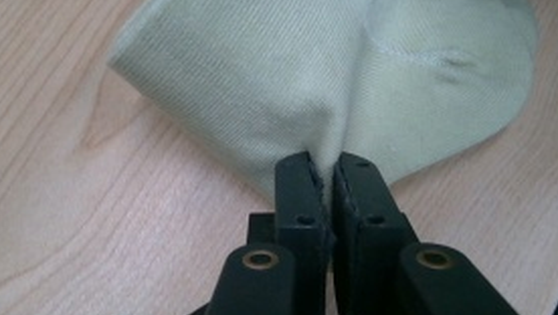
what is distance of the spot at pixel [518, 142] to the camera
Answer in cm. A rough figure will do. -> 13 centimetres.
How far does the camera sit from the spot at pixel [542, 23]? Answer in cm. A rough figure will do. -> 14 centimetres.
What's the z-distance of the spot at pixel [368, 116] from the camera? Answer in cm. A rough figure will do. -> 11 centimetres.
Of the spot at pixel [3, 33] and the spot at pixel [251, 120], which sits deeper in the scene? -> The spot at pixel [3, 33].
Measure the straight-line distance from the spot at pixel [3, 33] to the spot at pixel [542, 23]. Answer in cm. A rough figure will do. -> 16 centimetres.
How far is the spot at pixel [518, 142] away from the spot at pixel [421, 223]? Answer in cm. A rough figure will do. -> 4 centimetres.
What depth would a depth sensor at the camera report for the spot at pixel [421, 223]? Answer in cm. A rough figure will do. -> 12 centimetres.
